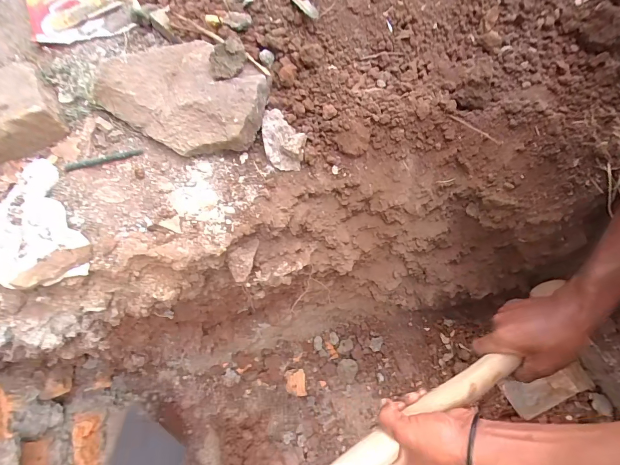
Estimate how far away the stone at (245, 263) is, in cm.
42.3
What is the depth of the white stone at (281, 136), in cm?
43.6
